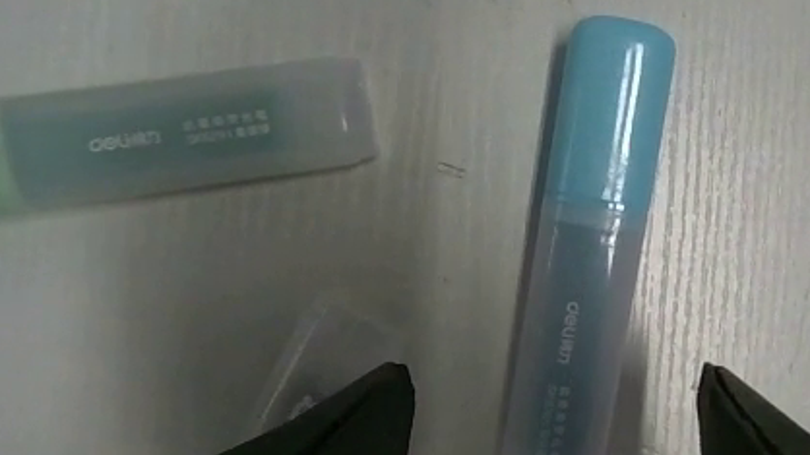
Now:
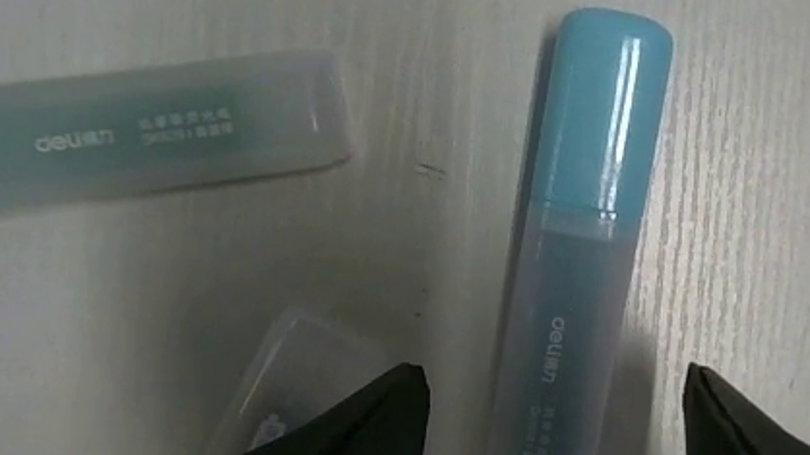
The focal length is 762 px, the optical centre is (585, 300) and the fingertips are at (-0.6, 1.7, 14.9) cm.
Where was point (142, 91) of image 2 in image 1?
[186, 96]
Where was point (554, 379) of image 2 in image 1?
[568, 360]
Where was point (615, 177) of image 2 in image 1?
[622, 172]
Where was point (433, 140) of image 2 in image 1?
[452, 140]
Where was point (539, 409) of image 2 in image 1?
[556, 388]
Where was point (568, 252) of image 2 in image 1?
[581, 242]
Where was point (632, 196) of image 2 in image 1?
[639, 190]
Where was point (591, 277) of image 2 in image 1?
[603, 265]
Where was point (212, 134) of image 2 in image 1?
[250, 134]
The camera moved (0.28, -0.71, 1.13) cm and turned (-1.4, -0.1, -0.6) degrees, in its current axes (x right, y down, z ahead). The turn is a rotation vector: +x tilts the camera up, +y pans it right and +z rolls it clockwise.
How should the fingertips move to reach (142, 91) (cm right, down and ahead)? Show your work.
Match in image 1: (186, 96)
Lens distortion: small
Without the rotation = (186, 96) rotated by (1.4, 0.1, 0.6) degrees = (187, 72)
Parallax in x = 187 − 142 = 45 px
Pixels from centre = 187 − 585 = -398 px
Depth = (focal length × move right − pixels from centre × move ahead) ÷ parallax = (762 × 0.28 − (-398) × 1.13) ÷ 45 = (213.36 − (-449.74)) ÷ 45 = 663.1 ÷ 45 = 14.7 cm
Right of the camera ≈ -8.7 cm
Down from the camera ≈ -4.1 cm
From the fingertips = (right, down, depth) − fingertips = (-8.7, -4.1, 14.7) − (-0.6, 1.7, 14.9) = (-8.1, -5.8, -0.2) cm
Would the fingertips close on that exact spot? no
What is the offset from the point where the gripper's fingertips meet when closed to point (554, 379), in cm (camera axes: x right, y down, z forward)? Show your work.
Match in image 1: (568, 360)
Lens distortion: small
Without the rotation = (568, 360) rotated by (1.4, 0.1, 0.6) degrees = (569, 341)
Parallax in y = 341 − 379 = -38 px
Pixels from centre = 341 − 300 = 41 px
Depth = (focal length × move down − pixels from centre × move ahead) ÷ parallax = (762 × (-0.71) − 41 × 1.13) ÷ (-38) = (-541.02 − 46.33) ÷ (-38) = -587.35 ÷ (-38) = 15.5 cm
Right of the camera = (x − centre x) × depth ÷ focal length = (554 − 585) × 15.5 ÷ 762 = -0.6 cm
Down from the camera = (y − centre y) × depth ÷ focal length = (379 − 300) × 15.5 ÷ 762 = 1.6 cm
From the fingertips = (right, down, depth) − fingertips = (-0.6, 1.6, 15.5) − (-0.6, 1.7, 14.9) = (0.0, -0.1, 0.6) cm
Would the fingertips close on that exact spot? yes
